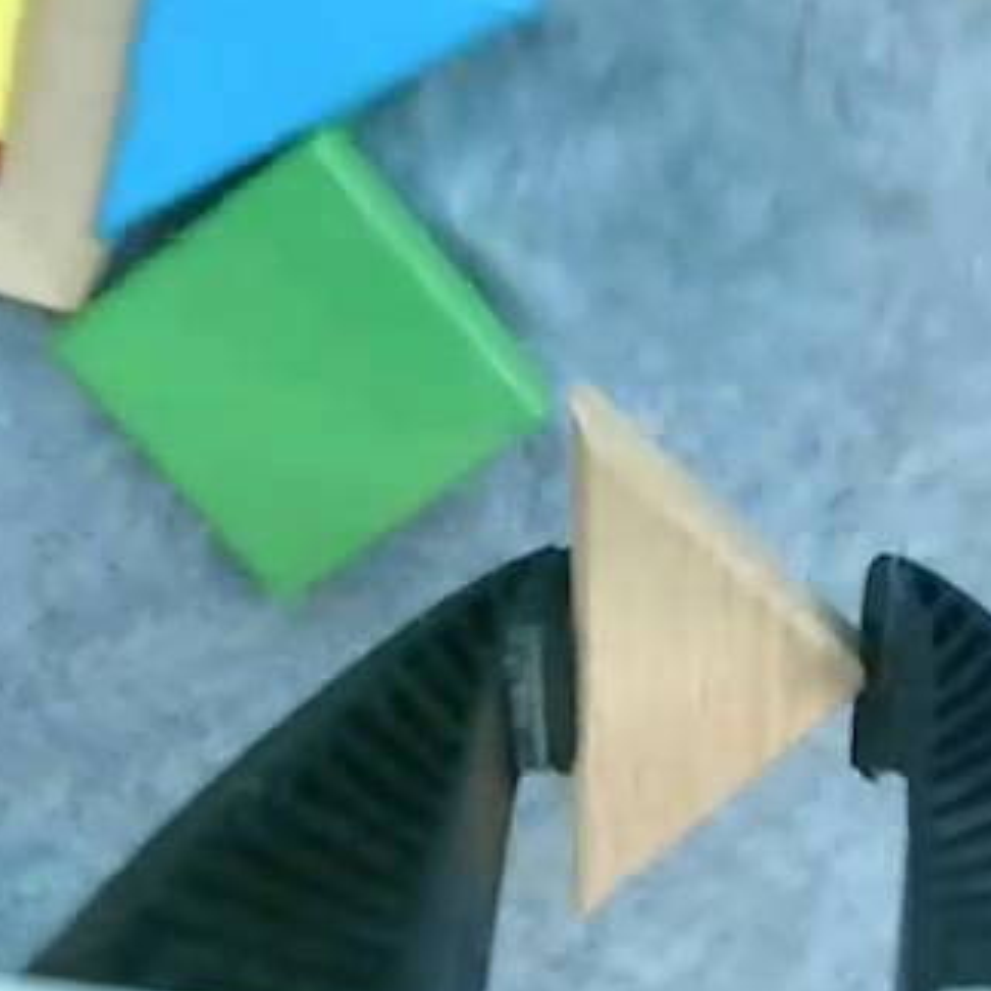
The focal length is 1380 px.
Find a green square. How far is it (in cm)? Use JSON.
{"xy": [301, 359], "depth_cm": 13.6}
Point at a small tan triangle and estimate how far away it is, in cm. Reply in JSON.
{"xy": [708, 659], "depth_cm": 11.5}
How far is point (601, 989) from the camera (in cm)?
17.1
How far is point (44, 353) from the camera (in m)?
0.14
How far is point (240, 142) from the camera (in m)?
0.13
